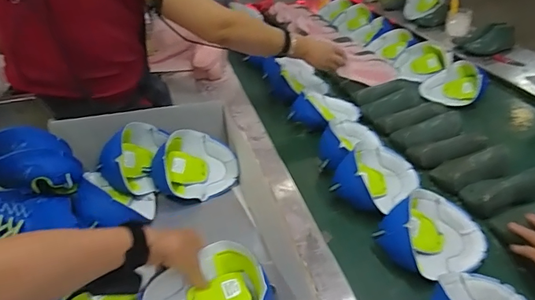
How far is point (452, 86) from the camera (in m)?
1.18
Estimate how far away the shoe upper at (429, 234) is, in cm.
72.9
